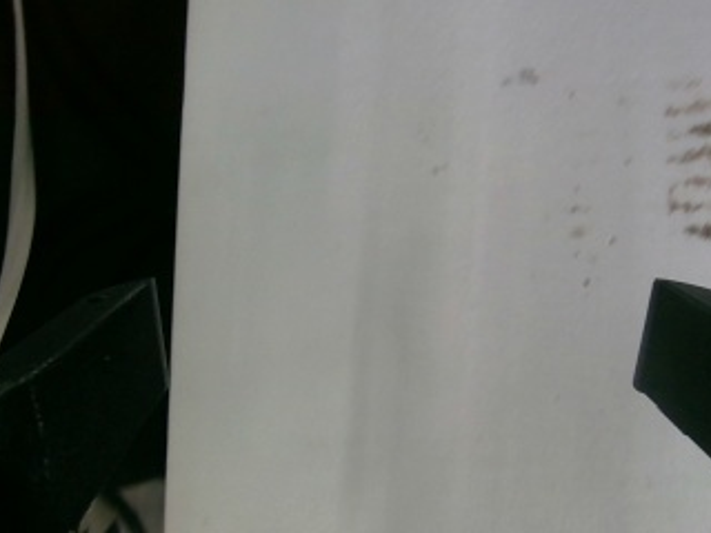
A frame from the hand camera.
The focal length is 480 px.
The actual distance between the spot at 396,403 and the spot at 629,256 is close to 5 inches.
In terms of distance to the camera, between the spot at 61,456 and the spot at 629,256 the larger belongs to the spot at 629,256.
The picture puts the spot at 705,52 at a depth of 8 inches.
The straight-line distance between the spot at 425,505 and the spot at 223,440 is 4 inches.
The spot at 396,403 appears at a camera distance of 8 inches.
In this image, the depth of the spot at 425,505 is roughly 8 inches.
